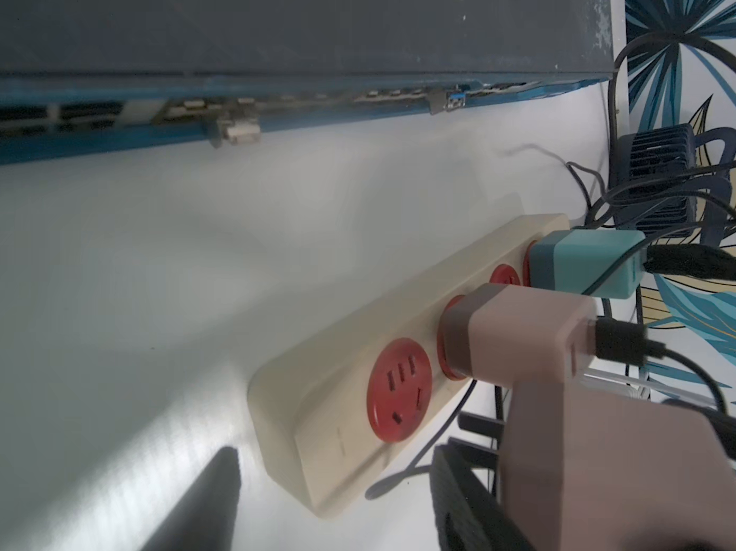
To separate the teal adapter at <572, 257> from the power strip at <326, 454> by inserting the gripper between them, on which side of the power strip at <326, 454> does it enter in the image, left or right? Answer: right
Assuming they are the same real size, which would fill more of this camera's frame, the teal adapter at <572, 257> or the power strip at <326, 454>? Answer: the power strip
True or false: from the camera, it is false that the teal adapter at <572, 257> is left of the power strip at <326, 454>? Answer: true
